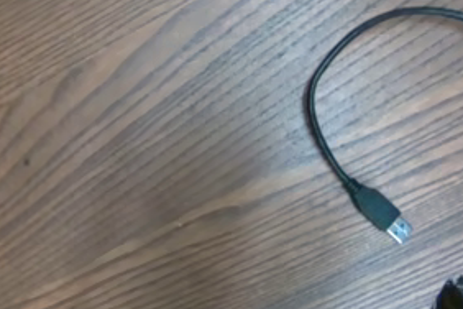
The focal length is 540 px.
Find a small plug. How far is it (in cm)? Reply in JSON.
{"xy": [370, 201], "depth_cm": 32.6}
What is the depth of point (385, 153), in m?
0.328
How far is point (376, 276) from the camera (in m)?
0.327
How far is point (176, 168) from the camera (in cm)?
34.6
